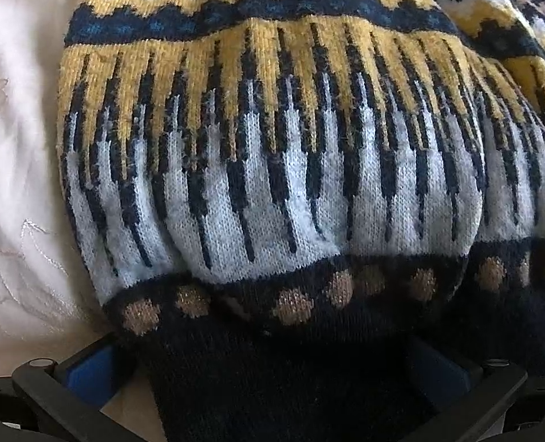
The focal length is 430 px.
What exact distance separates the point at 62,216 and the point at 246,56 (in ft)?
0.237

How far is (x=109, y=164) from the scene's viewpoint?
0.358ft

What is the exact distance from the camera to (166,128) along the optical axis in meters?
0.114

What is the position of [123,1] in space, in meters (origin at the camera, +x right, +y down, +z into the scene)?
(-0.056, -0.085, 0.141)

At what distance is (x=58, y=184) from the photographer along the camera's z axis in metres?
0.111

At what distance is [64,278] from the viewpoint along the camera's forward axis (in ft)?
0.351

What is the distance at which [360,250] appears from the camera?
0.112m

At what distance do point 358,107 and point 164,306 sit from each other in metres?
0.077

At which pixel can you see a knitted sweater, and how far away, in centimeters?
(277, 98), 11.7 centimeters

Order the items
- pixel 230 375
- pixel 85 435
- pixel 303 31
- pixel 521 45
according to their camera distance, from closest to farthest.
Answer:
pixel 85 435, pixel 230 375, pixel 303 31, pixel 521 45

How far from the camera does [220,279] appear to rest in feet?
0.343

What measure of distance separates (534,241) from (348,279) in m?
0.069

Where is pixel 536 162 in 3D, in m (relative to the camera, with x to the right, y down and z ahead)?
(0.095, -0.022, 0.132)

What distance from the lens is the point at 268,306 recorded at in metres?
0.105

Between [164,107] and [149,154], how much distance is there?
0.016 meters

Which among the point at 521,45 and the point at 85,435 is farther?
the point at 521,45

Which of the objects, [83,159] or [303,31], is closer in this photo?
[83,159]

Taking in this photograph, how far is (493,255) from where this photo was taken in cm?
11.9
